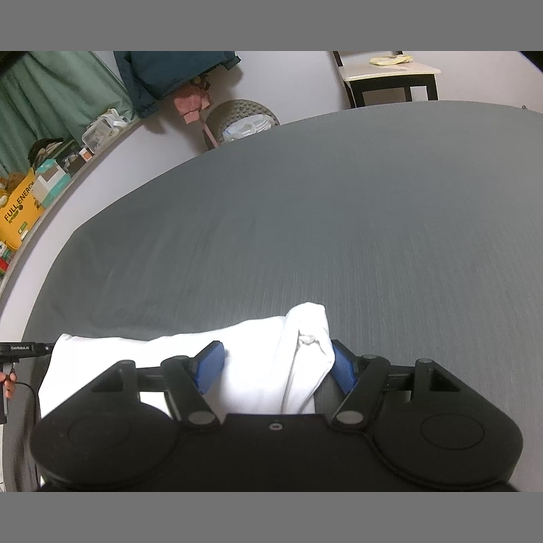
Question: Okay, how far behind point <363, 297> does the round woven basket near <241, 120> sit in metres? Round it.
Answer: 1.03 m

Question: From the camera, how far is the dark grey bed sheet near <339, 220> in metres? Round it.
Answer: 0.18 m

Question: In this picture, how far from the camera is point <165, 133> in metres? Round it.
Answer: 1.07 m

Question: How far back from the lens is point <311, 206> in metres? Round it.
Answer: 0.20 m

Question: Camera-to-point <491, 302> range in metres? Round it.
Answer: 0.11 m

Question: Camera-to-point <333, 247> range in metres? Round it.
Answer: 0.17 m

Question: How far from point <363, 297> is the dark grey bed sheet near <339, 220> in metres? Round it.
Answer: 0.07 m

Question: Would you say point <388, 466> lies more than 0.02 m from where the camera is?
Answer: yes

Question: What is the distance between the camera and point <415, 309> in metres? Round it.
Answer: 0.13 m

